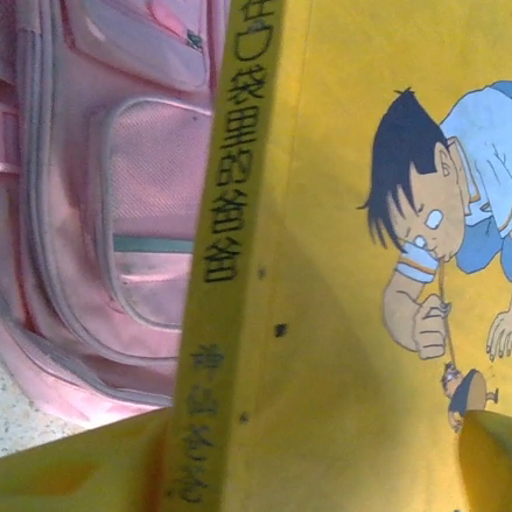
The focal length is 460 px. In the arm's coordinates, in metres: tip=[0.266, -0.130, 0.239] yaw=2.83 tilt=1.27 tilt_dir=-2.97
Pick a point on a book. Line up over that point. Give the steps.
Book: at (401, 261)
Where the gripper would land: (323, 433)
Error right in the picture ≈ 0.004 m
Error up in the picture ≈ 0.035 m
Picture right, in the arm's axes = (cos(yaw), sin(yaw)) = (cos(2.83), sin(2.83)) = (-0.952, 0.307)
Picture up, in the arm's axes = (-sin(yaw), cos(yaw)) = (-0.307, -0.952)
Move = error right × picture right + error up × picture up = 0.004 × (-0.952, 0.307) + 0.035 × (-0.307, -0.952) = (-0.015, -0.032) m
Target = tip + move = (0.266, -0.130) + (-0.015, -0.032) = (0.251, -0.162) m
Distance to move = √((-0.015)² + (-0.032)²) = 0.035 m
Lined up before the move (within 0.02 m)? 0.035 ≥ 0.02, so no
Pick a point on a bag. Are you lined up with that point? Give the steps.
Bag: at (79, 92)
Where the gripper would land: (323, 433)
Error right in the picture ≈ 0.096 m (measured in the arm's xy plane; from this camera angle, the point appears left of the landing spot)
Error up in the picture ≈ 0.126 m
Picture right, in the arm's axes = (cos(yaw), sin(yaw)) = (cos(2.83), sin(2.83)) = (-0.952, 0.307)
Picture up, in the arm's axes = (-sin(yaw), cos(yaw)) = (-0.307, -0.952)
Move = error right × picture right + error up × picture up = 0.096 × (-0.952, 0.307) + 0.126 × (-0.307, -0.952) = (-0.130, -0.090) m
Target = tip + move = (0.266, -0.130) + (-0.130, -0.090) = (0.136, -0.220) m
Distance to move = √((-0.130)² + (-0.090)²) = 0.158 m
Lined up (within 0.02 m)? 0.158 ≥ 0.02, so no
